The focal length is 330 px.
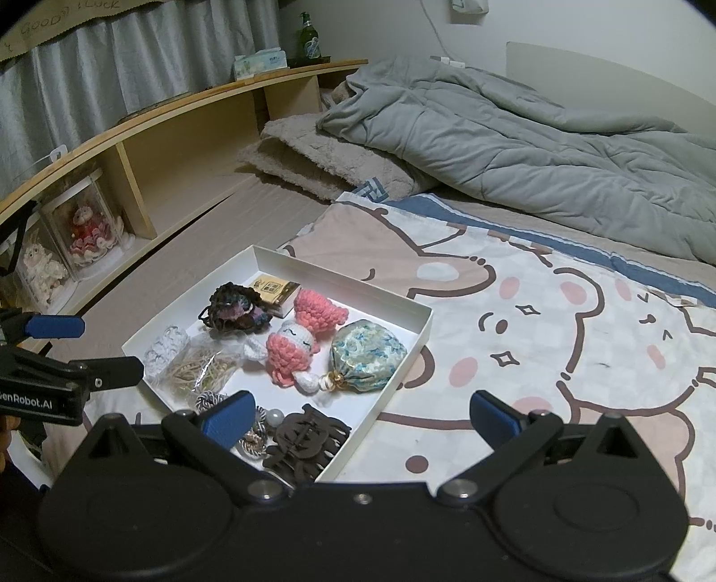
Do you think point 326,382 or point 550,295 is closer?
point 326,382

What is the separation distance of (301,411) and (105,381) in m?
0.227

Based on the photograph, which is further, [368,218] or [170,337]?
[368,218]

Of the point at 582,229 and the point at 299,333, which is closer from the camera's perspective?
the point at 299,333

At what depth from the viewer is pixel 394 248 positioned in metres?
0.568

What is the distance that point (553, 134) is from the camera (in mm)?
691

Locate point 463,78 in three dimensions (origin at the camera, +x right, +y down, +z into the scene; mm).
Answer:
(281, -667, 756)

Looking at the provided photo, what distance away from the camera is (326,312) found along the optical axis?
385 millimetres

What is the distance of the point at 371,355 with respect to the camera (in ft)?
1.187

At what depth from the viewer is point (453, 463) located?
11.30 inches

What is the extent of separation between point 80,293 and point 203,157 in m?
0.611

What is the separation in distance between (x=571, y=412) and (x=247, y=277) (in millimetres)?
504

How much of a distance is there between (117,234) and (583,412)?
36.81 inches

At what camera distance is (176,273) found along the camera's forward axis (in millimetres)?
586

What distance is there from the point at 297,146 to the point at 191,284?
40.7 centimetres

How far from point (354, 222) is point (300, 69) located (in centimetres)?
66.4

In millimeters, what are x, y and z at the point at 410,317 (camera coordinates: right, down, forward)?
(56, 7, 416)

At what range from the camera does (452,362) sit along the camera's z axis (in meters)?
0.383

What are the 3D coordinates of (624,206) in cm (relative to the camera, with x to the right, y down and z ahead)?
(55.8, -22.6, 53.4)

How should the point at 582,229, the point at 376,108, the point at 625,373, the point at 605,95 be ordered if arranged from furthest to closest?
the point at 605,95, the point at 376,108, the point at 582,229, the point at 625,373

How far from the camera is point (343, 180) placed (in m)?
0.734

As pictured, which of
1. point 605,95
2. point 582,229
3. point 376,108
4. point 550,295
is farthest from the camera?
point 605,95

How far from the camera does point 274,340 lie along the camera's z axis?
0.358m
